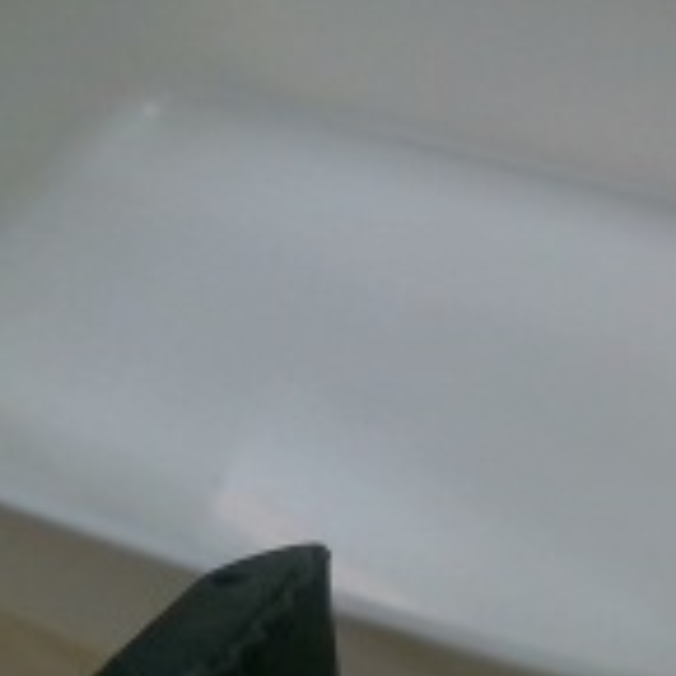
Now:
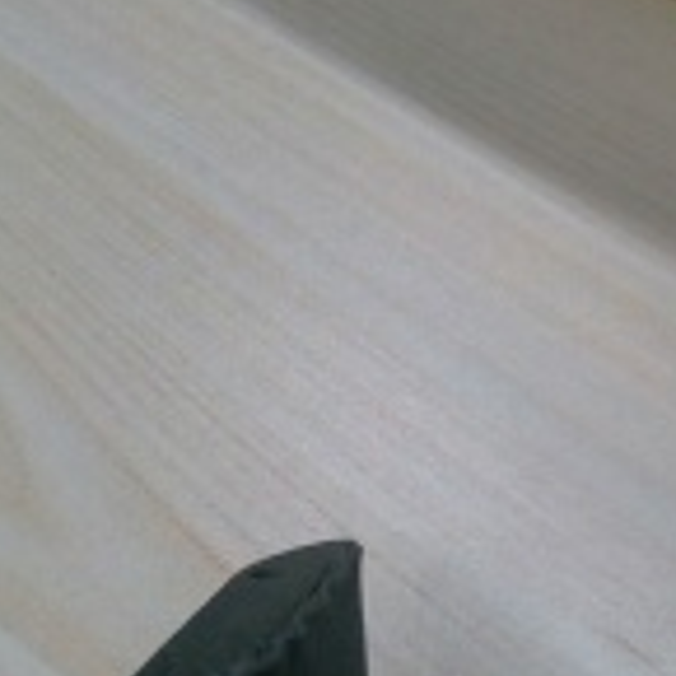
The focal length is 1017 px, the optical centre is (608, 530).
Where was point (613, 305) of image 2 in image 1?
hidden
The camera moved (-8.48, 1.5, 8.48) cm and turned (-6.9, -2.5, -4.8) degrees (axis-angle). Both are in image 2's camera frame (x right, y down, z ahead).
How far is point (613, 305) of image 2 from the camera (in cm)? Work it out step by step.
Same point in image 1: hidden, so can't triangulate
Depth by eye: about 13.9 cm
